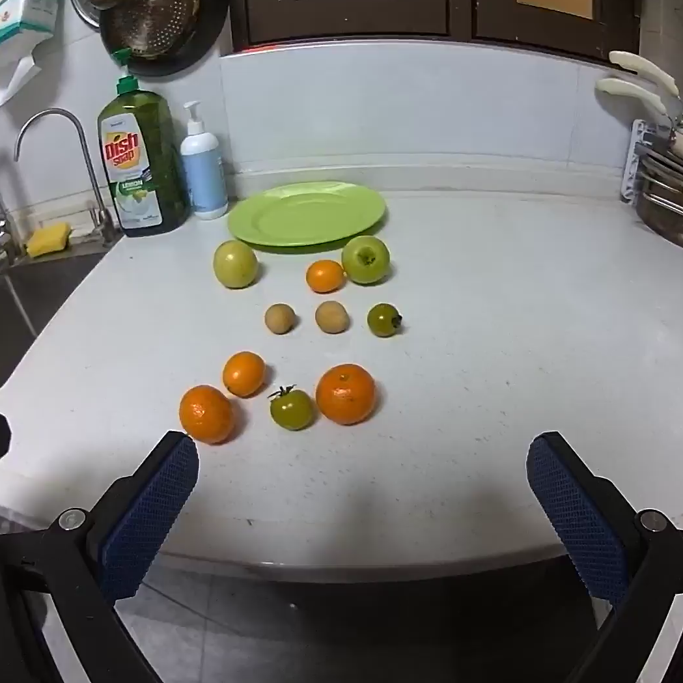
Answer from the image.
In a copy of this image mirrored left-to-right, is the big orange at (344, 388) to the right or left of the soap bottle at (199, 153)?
left
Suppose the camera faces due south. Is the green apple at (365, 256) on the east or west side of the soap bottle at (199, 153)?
west
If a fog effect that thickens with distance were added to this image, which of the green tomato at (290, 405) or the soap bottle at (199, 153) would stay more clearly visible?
the green tomato
